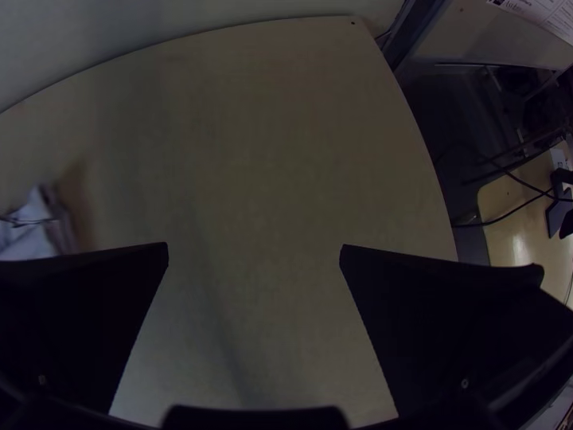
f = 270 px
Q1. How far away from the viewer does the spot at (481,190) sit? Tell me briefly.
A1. 48.3 centimetres or so.

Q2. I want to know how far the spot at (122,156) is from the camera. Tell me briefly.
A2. Depth: 28.6 centimetres.

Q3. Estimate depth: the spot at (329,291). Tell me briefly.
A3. Depth: 30.3 centimetres.

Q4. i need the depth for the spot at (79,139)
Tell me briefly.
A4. 27.8 centimetres from the camera.

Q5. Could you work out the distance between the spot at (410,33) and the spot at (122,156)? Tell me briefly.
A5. Around 58.5 centimetres.

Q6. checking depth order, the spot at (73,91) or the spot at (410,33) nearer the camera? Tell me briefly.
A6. The spot at (73,91) is in front.

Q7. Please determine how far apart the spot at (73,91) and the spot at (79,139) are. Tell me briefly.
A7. I'd say 9.0 centimetres.

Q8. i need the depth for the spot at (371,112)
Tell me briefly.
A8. It's roughly 33.7 centimetres from the lens.

